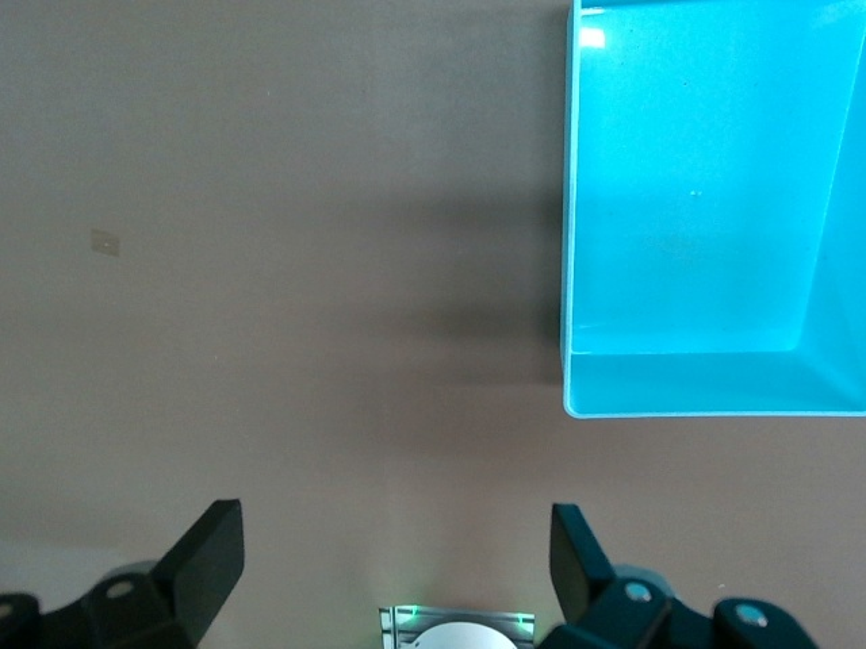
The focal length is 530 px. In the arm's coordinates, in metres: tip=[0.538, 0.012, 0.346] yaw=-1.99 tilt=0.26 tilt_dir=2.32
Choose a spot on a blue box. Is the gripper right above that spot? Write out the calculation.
Blue box: pixel (713, 237)
Going straight down, the gripper lands at: (458, 262)
Gap right in the image ~ 0.226 m
Gap up in the image ~ 0.026 m
Image right, in the arm's axes = (cos(yaw), sin(yaw)) = (cos(-1.99), sin(-1.99)) = (-0.407, -0.913)
Image up, in the arm's axes = (-sin(yaw), cos(yaw)) = (0.913, -0.407)
Move = gap right * image right + gap up * image up = 0.226 * (-0.407, -0.913) + 0.026 * (0.913, -0.407) = (-0.068, -0.217) m
Target = tip + move = (0.538, 0.012) + (-0.068, -0.217) = (0.470, -0.205) m
Distance to move = sqrt((-0.068)**2 + (-0.217)**2) = 0.227 m
Lined up (within 0.02 m)? 0.227 >= 0.02, so no
